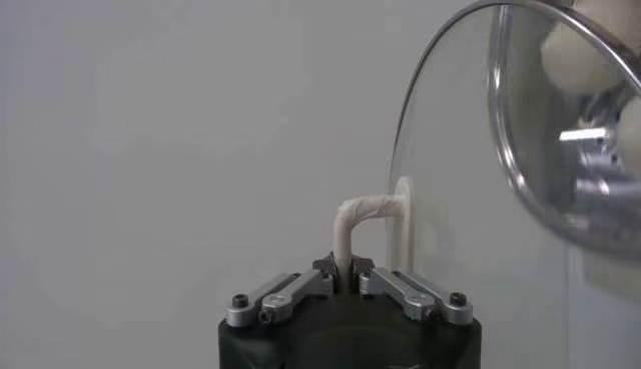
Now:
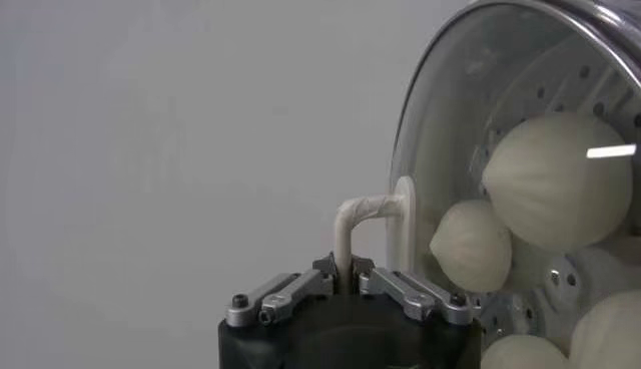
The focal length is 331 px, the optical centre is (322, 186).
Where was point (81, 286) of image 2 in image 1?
[170, 178]
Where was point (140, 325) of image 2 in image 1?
[224, 216]
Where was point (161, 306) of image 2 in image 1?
[243, 198]
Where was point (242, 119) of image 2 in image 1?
[318, 16]
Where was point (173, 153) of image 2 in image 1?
[253, 50]
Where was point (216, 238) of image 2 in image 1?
[294, 132]
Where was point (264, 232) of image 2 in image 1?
[340, 126]
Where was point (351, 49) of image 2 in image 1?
out of view
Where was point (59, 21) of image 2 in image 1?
out of view
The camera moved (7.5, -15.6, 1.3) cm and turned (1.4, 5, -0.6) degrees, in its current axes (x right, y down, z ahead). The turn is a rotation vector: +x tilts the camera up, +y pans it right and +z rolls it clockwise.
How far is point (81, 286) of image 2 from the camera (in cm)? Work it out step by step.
Match in image 1: (170, 178)
Lens distortion: small
Without the rotation = (170, 178) rotated by (-1.4, -5, 0.6) degrees = (134, 184)
Parallax in y = 184 - 286 = -102 px
Pixels from centre = 184 - 186 = -2 px
Depth = (focal length * move down - pixels from centre * move ahead) / parallax = (331 * (-15.6) - (-2) * 1.3) / (-102) = (-5163.6 - (-2.6)) / (-102) = -5161 / (-102) = 50.6 cm
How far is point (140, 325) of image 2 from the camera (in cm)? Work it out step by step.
Match in image 1: (224, 216)
Lens distortion: small
Without the rotation = (224, 216) rotated by (-1.4, -5, 0.6) degrees = (191, 224)
Parallax in y = 224 - 325 = -101 px
Pixels from centre = 224 - 186 = 38 px
Depth = (focal length * move down - pixels from centre * move ahead) / parallax = (331 * (-15.6) - 38 * 1.3) / (-101) = (-5163.6 - 49.4) / (-101) = -5213 / (-101) = 51.6 cm
